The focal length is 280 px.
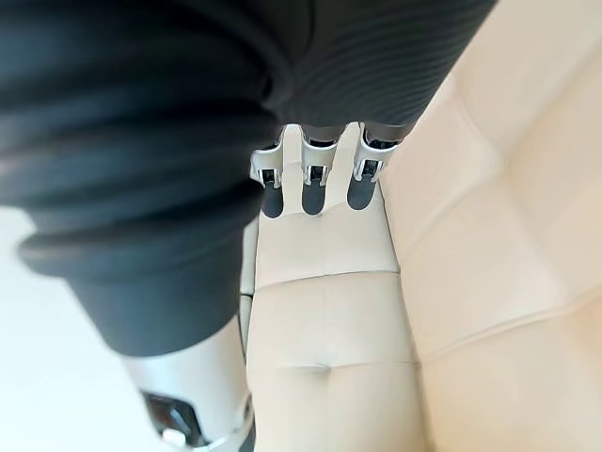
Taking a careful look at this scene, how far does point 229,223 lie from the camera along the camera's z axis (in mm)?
58

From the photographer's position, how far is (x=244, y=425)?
0.244 feet

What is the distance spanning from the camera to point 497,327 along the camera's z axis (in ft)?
1.097

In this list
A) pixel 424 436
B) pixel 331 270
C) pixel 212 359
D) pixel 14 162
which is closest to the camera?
pixel 14 162

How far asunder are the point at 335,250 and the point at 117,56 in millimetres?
724

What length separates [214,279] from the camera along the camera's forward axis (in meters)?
0.061

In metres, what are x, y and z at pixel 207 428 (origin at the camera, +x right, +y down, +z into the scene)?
(-0.021, 0.046, 0.068)

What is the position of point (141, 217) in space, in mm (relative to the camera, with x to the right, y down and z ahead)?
(-27, -4, 50)

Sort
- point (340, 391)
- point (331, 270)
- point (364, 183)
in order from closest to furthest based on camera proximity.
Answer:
point (364, 183)
point (340, 391)
point (331, 270)

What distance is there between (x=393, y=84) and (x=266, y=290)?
0.706 m

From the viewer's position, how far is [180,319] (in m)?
0.059

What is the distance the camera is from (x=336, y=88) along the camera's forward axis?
7.1cm

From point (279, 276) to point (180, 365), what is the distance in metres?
0.698

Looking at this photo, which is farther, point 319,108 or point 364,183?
point 364,183

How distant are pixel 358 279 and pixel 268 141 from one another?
66.5 cm

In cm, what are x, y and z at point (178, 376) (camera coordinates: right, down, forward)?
(-2.5, 3.1, 6.3)

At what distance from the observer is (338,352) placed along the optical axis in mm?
621

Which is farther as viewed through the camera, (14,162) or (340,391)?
(340,391)

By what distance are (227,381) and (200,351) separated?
1.3 cm

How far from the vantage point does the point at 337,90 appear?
7.2 cm

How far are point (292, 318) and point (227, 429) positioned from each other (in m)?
0.636

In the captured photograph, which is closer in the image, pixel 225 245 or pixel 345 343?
pixel 225 245

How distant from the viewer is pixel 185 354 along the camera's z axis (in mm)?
62
